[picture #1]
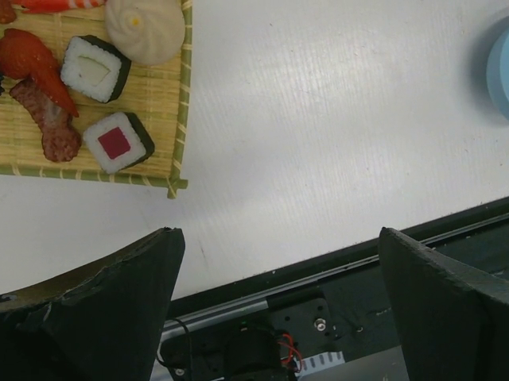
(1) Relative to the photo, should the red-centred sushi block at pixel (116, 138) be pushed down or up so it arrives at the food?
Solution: Up.
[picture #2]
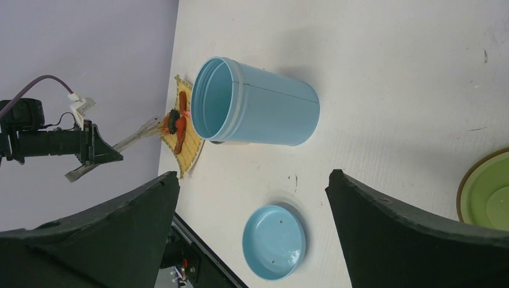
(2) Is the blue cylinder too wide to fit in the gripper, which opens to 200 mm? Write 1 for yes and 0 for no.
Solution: 0
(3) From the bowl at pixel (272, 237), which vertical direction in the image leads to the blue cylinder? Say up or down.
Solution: Up.
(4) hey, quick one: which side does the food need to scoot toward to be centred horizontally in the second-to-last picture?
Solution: Right.
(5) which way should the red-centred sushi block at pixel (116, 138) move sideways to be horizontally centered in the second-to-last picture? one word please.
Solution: Right.
